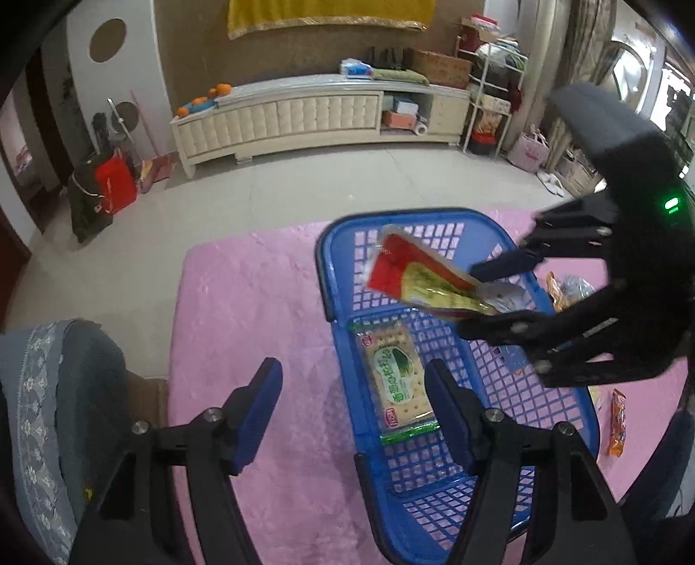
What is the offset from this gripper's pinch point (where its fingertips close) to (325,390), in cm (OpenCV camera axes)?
(-2.7, 6.7, 13.1)

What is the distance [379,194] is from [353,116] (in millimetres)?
525

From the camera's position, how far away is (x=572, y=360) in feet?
0.283

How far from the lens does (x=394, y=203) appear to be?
1.127 metres

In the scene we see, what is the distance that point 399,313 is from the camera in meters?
0.311

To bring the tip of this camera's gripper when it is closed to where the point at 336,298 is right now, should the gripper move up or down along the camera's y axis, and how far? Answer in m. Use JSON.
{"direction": "up", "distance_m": 0.030}

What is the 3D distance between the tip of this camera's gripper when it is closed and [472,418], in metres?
0.069

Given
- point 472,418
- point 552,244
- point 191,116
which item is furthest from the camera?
point 191,116

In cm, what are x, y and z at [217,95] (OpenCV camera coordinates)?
(-68.4, -100.0, 95.4)

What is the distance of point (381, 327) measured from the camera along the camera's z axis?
0.295 metres

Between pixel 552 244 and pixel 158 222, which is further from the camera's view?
pixel 158 222

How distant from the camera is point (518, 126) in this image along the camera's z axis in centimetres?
130.0

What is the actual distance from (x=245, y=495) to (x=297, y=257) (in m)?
0.302

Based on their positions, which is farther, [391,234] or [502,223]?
[502,223]

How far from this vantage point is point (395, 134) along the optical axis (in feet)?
4.465

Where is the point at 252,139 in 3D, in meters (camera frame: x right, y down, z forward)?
(-0.527, -0.805, 1.179)

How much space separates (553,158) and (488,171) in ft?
2.450

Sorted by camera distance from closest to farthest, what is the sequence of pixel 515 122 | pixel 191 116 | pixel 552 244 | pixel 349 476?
pixel 552 244, pixel 349 476, pixel 191 116, pixel 515 122

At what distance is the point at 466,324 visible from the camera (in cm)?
15.4

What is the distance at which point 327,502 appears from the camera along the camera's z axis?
0.194m

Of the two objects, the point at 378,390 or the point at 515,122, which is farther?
the point at 515,122

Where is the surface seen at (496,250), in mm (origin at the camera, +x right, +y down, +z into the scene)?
(140, -40, 229)

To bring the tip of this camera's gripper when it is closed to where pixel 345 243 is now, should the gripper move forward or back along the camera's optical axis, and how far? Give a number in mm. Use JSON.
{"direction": "forward", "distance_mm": 93}

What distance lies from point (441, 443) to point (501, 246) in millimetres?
204

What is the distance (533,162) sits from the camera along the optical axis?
139.1cm

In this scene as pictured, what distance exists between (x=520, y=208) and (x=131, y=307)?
1.924 m

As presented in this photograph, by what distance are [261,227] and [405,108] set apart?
105.8 cm
